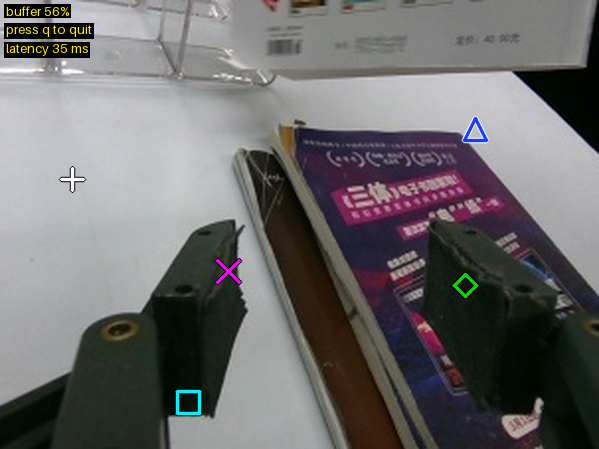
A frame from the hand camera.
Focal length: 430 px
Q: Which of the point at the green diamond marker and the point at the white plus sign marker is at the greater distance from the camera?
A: point at the white plus sign marker
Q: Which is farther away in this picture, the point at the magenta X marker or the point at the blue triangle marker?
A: point at the blue triangle marker
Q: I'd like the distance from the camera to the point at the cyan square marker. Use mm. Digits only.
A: 76
